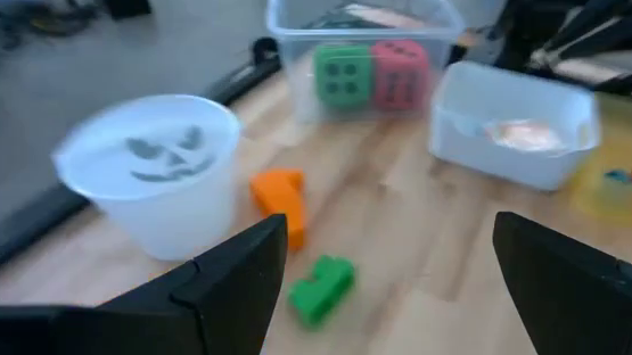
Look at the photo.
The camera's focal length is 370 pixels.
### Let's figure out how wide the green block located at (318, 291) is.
3.6 centimeters

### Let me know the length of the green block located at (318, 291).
6.5 centimeters

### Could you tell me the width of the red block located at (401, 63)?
7.7 centimeters

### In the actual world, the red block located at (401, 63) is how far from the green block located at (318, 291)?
31.4 centimeters

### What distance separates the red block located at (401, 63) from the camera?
49.5 centimeters

